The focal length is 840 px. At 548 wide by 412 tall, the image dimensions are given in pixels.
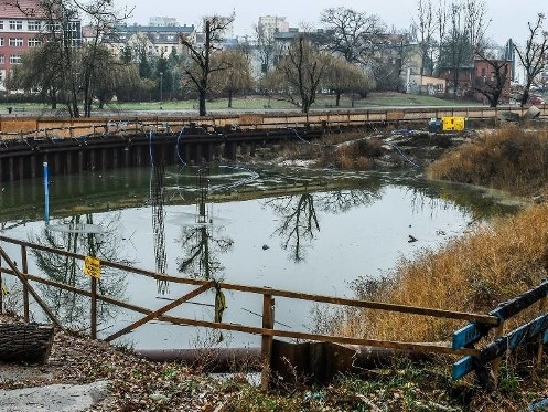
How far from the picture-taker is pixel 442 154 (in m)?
46.2

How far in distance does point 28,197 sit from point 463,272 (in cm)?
2137

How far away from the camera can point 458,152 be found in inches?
1688

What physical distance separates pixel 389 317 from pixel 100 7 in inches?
1724

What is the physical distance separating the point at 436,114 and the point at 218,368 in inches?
1882

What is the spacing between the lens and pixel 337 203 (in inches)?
1337

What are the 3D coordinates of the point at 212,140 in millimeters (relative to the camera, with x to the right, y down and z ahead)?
(-3387, -3570, 46389)

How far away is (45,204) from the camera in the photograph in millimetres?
29100

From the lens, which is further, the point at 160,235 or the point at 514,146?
the point at 514,146

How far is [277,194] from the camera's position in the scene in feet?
118

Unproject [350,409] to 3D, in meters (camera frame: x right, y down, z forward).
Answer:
(0.79, 2.11, 8.77)

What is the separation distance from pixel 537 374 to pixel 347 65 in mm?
65234

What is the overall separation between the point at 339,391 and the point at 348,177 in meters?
33.4

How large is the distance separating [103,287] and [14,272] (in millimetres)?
6928

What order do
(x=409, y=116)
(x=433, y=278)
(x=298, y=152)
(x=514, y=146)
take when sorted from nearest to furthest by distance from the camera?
(x=433, y=278) → (x=514, y=146) → (x=298, y=152) → (x=409, y=116)

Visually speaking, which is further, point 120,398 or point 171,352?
point 171,352

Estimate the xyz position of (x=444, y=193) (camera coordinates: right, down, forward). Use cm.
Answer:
(749, -53, 3691)

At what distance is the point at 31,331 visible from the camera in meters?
9.96

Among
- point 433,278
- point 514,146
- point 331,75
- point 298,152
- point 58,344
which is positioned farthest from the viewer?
point 331,75

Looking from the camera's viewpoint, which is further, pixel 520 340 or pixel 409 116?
pixel 409 116

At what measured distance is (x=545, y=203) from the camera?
26661 millimetres

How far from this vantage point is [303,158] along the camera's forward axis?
47.3m

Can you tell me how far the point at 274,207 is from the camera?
3257 centimetres
